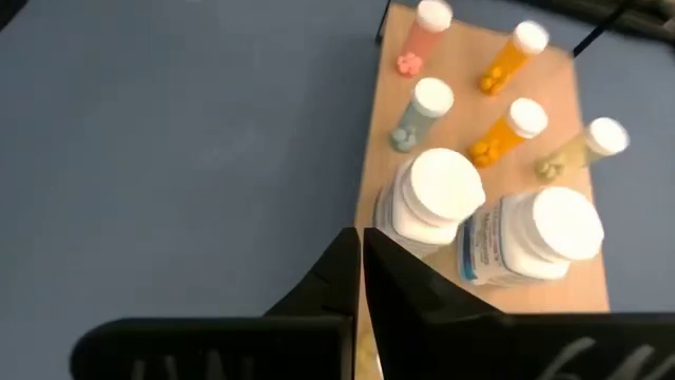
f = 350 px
- The white cap at (432,93) less wide than 2 in?
- yes
- Hey, how wide's the white-capped medicine bottle at (533,233)? Round it.
- ~2 in
- How long is the white-capped medicine bottle at (533,233)? Round it.
- ~3 in
